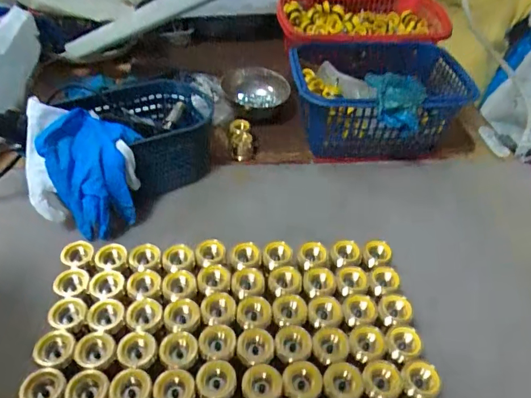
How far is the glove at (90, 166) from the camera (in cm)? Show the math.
Endpoints: (85, 109), (85, 238)
Physical size ≈ 15.0 cm
Apparent size = 238 - 109 = 129 px
Focal length ≈ 430 px
Depth = focal length * physical size / apparent size = 430 * 15.0 / 129 = 50.0 cm
